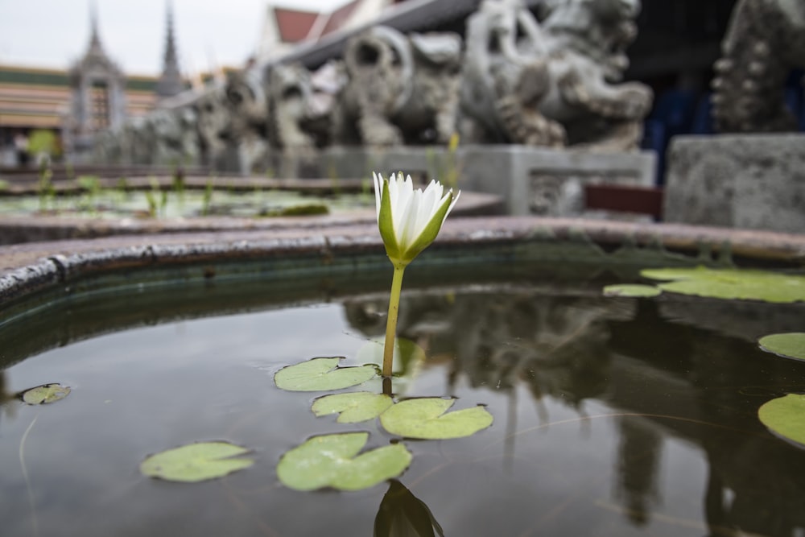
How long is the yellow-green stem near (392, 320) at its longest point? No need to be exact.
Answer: Roughly 93 mm at its longest.
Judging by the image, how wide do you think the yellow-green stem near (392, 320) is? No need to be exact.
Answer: Probably around 7 mm.
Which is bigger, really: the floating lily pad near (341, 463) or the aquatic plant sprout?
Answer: That's the aquatic plant sprout.
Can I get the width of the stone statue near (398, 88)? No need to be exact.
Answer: My estimate is 624 mm.
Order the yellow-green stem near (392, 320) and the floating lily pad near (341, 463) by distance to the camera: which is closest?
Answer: The floating lily pad is nearer the lens.
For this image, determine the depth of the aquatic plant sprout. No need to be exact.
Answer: The aquatic plant sprout sits about 660 mm away.
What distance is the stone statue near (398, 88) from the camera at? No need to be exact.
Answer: Maybe 3275 mm.
